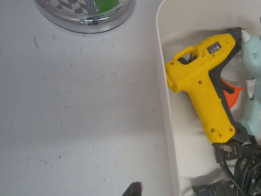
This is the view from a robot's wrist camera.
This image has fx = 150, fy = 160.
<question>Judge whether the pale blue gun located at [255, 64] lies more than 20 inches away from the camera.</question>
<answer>no</answer>
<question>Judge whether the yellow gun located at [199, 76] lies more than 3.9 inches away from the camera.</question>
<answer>yes</answer>
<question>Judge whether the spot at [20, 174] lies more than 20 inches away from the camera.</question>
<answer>no</answer>
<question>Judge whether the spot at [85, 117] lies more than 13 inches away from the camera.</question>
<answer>no</answer>
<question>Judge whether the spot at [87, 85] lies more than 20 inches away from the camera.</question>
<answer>no</answer>
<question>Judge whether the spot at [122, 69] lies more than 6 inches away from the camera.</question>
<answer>yes</answer>
